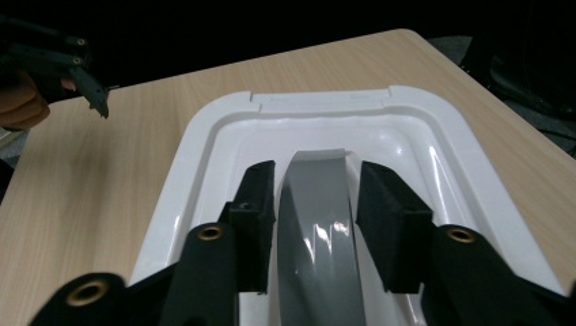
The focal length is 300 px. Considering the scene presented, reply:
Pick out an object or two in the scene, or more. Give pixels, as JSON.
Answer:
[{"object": "grey handle", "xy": [318, 230]}]

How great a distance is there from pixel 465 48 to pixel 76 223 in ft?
5.886

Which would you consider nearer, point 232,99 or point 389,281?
point 389,281

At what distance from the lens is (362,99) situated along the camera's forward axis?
0.192 metres

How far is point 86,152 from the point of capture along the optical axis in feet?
1.183

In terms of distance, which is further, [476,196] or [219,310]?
[476,196]

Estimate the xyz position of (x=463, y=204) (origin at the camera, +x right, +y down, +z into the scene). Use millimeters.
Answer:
(85, 19, 140)

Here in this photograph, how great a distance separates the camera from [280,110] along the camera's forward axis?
0.190 m

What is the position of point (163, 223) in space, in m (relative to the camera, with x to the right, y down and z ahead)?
(-0.054, 0.026, 0.130)

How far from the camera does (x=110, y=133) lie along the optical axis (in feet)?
1.249

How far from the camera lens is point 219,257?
62 millimetres

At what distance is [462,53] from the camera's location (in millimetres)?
1515

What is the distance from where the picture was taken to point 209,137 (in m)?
0.179

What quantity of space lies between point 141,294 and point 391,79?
0.430m

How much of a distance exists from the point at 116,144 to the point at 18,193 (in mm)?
111

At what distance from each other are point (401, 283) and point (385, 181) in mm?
28

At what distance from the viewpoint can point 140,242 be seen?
280 mm
